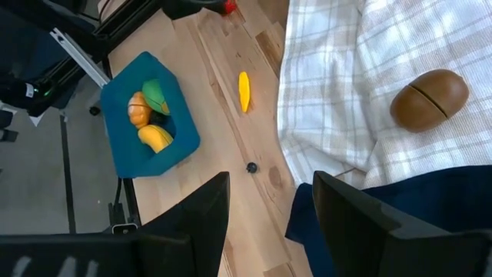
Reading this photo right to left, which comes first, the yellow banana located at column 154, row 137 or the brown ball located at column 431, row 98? the brown ball
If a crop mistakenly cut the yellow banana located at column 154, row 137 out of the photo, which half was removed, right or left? left
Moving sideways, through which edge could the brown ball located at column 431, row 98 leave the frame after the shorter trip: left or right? right
